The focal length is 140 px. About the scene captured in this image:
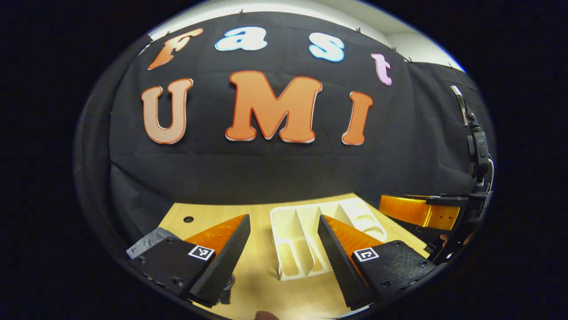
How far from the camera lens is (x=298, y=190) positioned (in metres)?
0.752

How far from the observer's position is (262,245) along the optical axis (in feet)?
1.515

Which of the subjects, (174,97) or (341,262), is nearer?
(341,262)

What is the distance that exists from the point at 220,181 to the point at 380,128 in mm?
963

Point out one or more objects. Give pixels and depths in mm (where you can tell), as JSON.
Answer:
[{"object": "black cloth wall", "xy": [266, 173], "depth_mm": 675}, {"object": "white bookshelf", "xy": [306, 240]}, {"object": "wooden table", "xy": [262, 284]}]

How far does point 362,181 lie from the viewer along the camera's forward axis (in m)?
0.827

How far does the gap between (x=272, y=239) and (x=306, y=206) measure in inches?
8.79

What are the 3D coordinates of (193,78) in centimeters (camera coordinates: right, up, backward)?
(-35.9, 38.4, -38.8)

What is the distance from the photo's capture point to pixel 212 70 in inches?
15.55

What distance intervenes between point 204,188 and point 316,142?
2.011 feet

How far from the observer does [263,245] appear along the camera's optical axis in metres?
0.460

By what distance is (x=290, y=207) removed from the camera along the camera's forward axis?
17.99 inches

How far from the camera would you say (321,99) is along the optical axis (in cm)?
54.9

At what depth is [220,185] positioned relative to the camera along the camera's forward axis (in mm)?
651

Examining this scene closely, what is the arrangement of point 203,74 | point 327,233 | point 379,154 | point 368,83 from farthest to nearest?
point 379,154 > point 368,83 > point 203,74 > point 327,233

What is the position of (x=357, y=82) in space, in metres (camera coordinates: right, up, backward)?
(0.379, 0.461, -0.537)

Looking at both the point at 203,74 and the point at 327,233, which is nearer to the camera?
the point at 327,233

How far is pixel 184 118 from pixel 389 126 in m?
1.140
